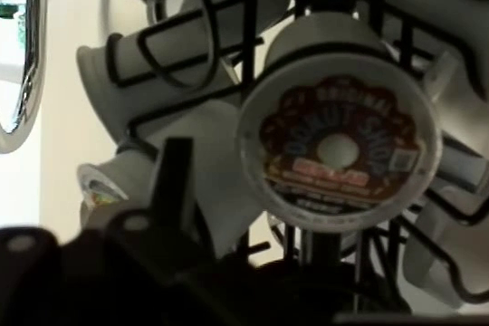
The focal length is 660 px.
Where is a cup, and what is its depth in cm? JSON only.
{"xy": [337, 139], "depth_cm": 15.9}
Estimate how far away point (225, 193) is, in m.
0.187
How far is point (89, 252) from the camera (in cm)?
11.7
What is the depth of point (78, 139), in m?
0.981
